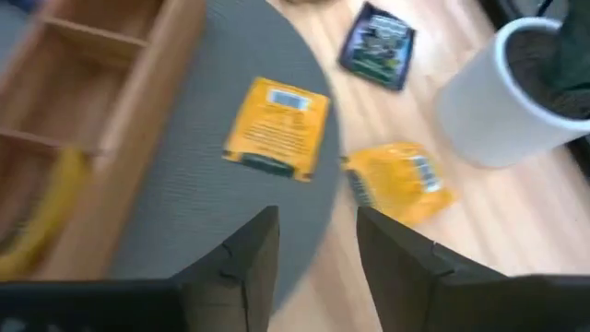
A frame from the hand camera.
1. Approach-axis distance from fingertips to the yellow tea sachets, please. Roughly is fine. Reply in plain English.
That'd be 13 cm.
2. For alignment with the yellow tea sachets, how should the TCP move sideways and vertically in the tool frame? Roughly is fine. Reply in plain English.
It needs 2 cm left and 0 cm up.
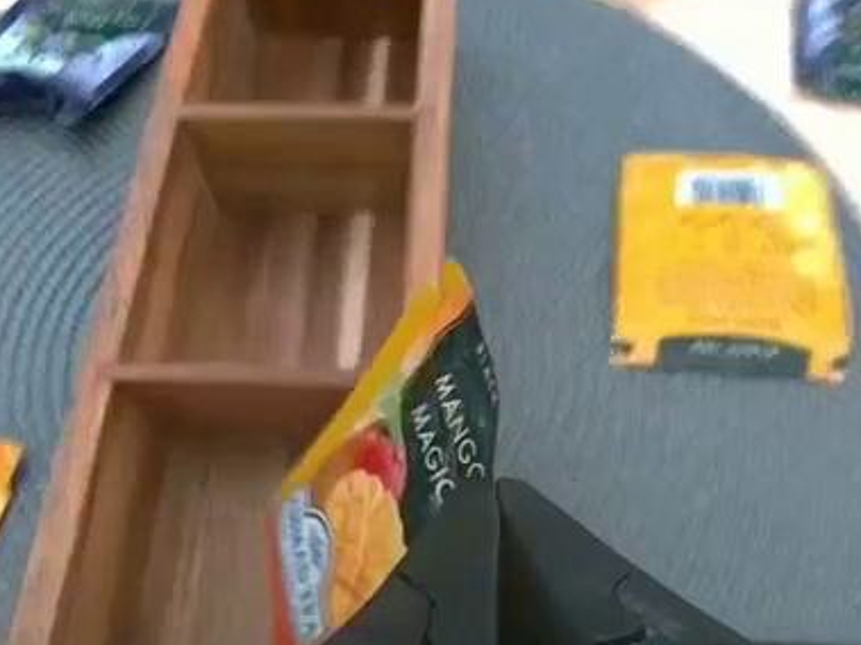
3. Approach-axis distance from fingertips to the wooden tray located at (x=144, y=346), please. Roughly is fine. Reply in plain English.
That'd be 7 cm.
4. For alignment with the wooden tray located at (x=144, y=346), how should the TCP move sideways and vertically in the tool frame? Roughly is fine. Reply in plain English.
It needs 8 cm left and 0 cm up.
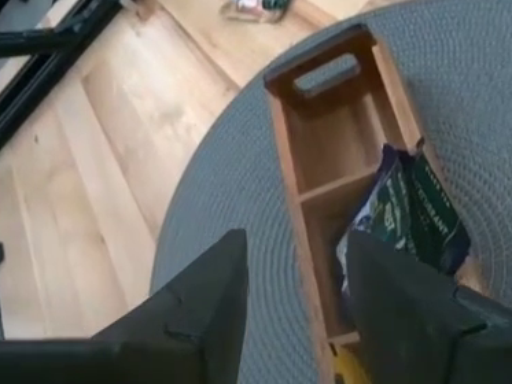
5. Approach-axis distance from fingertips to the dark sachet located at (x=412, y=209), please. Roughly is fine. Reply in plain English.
That'd be 8 cm.
